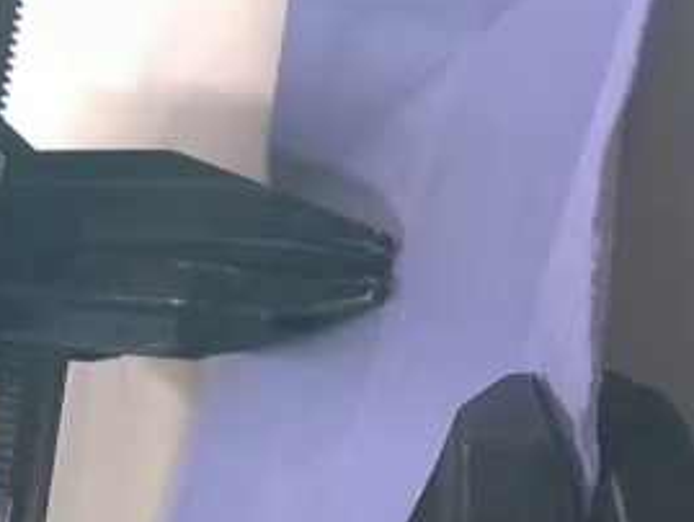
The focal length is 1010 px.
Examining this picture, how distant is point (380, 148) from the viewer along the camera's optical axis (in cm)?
16.8

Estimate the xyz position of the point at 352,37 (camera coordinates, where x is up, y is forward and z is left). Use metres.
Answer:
(0.039, 0.178, -0.001)

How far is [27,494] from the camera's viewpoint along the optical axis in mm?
187

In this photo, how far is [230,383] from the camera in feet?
0.652

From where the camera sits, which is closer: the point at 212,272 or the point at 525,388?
the point at 525,388

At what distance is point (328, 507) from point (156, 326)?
0.040 metres

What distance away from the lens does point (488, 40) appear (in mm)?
144

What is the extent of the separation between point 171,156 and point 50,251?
1.10 inches

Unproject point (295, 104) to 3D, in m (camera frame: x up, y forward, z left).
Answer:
(0.029, 0.194, 0.009)

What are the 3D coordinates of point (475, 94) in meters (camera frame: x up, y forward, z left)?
(0.024, 0.146, -0.019)

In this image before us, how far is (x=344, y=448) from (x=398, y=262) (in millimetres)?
31

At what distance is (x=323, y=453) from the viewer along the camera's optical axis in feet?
0.545

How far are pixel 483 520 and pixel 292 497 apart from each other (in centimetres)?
10.8

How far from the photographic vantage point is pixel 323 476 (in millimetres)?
165

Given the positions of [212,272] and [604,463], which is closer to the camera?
[604,463]

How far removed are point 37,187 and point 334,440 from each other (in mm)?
69

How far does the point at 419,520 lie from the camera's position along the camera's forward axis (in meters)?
0.070

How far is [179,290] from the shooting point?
0.167 m

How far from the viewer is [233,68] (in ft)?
0.726

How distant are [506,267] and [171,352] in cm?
6.6
